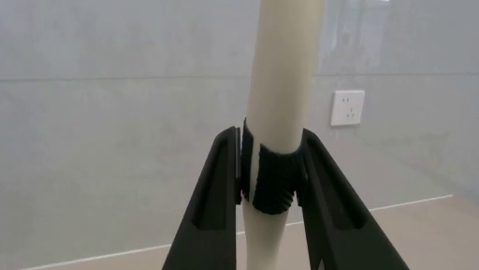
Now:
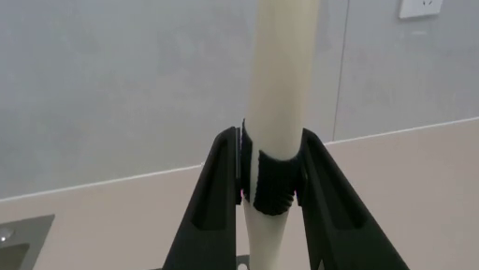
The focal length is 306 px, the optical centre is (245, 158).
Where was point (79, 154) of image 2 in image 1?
[35, 234]
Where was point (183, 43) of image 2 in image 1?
[154, 136]
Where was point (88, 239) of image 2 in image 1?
out of view
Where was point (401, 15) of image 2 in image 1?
[332, 123]
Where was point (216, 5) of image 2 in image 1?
[186, 108]
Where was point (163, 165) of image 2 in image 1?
[121, 246]
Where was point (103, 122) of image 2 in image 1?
[67, 203]
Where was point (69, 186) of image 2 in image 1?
[17, 268]
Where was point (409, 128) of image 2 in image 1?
hidden
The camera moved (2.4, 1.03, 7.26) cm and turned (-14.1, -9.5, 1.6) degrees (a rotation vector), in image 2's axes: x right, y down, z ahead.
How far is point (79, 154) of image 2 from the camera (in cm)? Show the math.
In image 1: (35, 234)
Lens distortion: small
With the camera's turn undone = (35, 234) rotated by (14.1, 9.5, -1.6) degrees = (108, 158)
Parallax in x = 108 - 79 = 29 px
Pixels from centre = 108 - 245 = -137 px
Depth = (focal length * move right - pixels from centre * move ahead) / parallax = (306 * 2.4 - (-137) * 7.26) / 29 = (734.4 - (-994.62)) / 29 = 1729.02 / 29 = 59.6 cm
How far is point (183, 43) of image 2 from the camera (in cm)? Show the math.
In image 1: (154, 136)
Lens distortion: small
With the camera's turn undone = (154, 136) rotated by (14.1, 9.5, -1.6) degrees = (203, 61)
Parallax in x = 203 - 183 = 20 px
Pixels from centre = 203 - 245 = -42 px
Depth = (focal length * move right - pixels from centre * move ahead) / parallax = (306 * 2.4 - (-42) * 7.26) / 20 = (734.4 - (-304.92)) / 20 = 1039.32 / 20 = 52.0 cm
